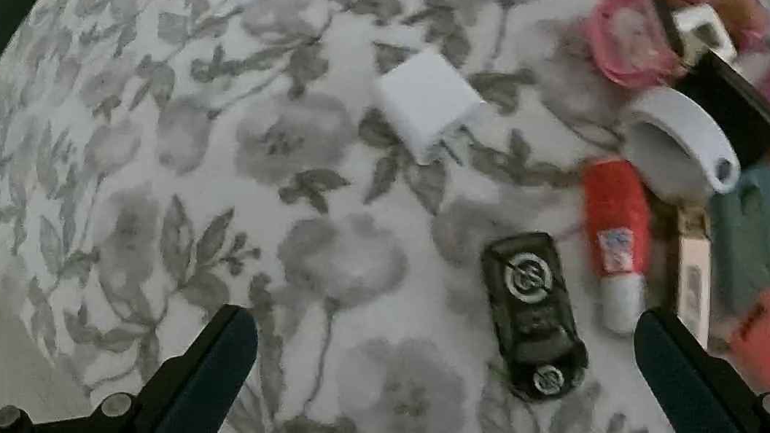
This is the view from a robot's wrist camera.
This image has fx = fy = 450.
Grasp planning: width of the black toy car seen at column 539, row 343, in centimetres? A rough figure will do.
Roughly 3cm.

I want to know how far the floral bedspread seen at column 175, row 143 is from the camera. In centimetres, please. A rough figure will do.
It's about 24cm away.

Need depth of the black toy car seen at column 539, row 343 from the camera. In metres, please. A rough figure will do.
Somewhere near 0.16m.

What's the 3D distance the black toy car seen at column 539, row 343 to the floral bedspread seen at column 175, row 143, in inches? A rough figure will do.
Roughly 9in in a straight line.

